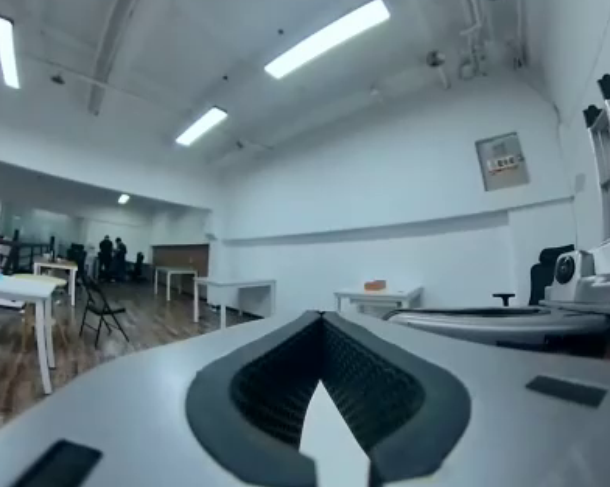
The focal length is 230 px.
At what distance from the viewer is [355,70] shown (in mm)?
2235

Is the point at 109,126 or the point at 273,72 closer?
the point at 273,72

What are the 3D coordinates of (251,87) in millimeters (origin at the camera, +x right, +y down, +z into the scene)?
(-735, -2004, 2615)

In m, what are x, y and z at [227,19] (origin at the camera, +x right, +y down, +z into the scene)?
(-0.824, -2.189, 1.647)

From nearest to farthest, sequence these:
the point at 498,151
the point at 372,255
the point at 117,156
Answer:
the point at 498,151
the point at 372,255
the point at 117,156

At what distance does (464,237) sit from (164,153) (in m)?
4.948

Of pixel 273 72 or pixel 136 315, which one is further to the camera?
pixel 136 315

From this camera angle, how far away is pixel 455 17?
131.3 cm

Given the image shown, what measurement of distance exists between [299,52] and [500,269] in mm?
2730

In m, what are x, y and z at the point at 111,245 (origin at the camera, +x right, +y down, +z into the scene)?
(-4.979, 0.233, 5.223)

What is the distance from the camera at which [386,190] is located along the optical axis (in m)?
2.587

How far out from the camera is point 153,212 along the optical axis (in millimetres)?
6056

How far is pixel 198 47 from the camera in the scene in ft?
6.491

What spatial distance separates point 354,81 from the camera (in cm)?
235.6

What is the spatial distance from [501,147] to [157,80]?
13.964 feet

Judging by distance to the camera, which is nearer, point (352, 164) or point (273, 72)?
point (273, 72)

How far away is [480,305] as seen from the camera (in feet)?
6.609

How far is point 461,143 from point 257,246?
341.9 cm

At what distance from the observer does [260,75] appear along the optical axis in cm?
239.7

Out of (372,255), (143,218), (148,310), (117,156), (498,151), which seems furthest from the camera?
(143,218)

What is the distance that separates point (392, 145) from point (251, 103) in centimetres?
207.4

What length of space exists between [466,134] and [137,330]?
4.639 meters

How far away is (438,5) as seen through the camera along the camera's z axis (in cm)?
123.3
